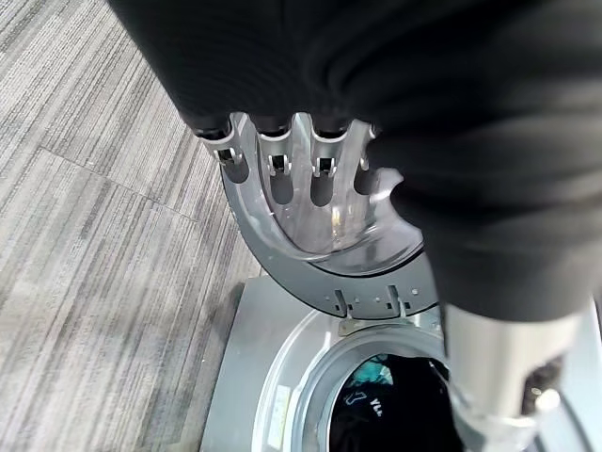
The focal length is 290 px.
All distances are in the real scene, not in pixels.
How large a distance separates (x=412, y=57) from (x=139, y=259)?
24.90 inches

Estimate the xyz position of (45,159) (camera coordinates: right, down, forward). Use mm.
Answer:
(-440, -139, 497)

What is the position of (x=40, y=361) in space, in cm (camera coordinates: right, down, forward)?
(-41.2, 18.5, 45.6)

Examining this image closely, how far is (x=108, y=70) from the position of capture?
0.590 m

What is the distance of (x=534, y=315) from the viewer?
0.220ft

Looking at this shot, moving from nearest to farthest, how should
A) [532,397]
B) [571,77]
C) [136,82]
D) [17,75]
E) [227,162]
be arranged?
[571,77], [532,397], [227,162], [17,75], [136,82]

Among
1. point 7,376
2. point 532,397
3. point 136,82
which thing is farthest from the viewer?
point 136,82

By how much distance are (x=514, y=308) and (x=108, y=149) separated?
0.686m

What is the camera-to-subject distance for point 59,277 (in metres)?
0.487

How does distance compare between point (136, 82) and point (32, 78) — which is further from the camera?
point (136, 82)

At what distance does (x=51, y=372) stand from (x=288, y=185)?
53.7 cm

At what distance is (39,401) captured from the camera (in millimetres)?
447

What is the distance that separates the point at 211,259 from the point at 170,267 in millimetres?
94

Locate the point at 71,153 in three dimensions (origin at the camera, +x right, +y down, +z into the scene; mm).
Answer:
(-416, -157, 525)

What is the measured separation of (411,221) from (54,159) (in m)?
0.644

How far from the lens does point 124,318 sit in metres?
0.545

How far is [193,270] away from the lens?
0.653 meters

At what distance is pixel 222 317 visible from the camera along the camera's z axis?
684 mm

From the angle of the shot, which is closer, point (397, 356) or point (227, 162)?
point (227, 162)

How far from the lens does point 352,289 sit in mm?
438

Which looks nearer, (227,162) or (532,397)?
(532,397)

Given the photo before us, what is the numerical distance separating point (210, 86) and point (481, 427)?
0.416 ft

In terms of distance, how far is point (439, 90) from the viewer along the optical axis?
5.3 centimetres
